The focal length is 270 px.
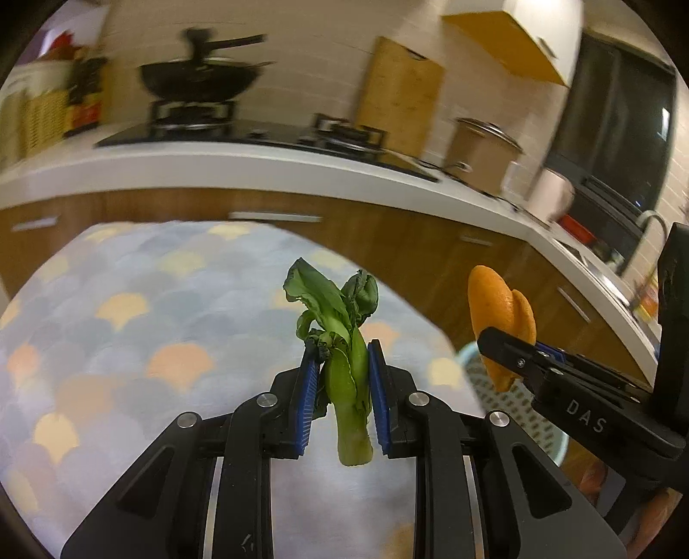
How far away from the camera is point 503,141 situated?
25.44 inches

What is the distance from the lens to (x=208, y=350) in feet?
0.664

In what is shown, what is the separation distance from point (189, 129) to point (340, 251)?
403mm

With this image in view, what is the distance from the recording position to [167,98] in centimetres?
36.0

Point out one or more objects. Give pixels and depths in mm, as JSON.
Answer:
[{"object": "black wok", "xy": [198, 82], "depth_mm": 330}, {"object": "cutting board", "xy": [401, 90], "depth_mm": 761}, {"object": "patterned table", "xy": [129, 336], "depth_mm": 176}, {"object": "wilted green vegetable stalk", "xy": [345, 344], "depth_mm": 109}]

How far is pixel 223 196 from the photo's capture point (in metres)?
0.344

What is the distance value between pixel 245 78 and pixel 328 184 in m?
0.336

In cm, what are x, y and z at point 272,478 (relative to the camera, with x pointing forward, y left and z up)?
(14.2, 4.9, -13.4)

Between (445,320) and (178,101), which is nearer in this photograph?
(178,101)

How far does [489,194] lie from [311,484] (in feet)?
3.019

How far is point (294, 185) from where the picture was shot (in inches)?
14.47

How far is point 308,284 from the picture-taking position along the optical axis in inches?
4.48

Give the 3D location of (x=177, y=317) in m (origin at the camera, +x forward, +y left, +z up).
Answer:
(0.214, 0.158, -0.031)

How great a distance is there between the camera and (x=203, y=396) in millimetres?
170

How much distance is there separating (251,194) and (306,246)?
11.7cm

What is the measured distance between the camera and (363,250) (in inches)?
20.23

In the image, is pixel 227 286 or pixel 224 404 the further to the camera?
pixel 227 286

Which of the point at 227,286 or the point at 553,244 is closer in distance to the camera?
the point at 227,286
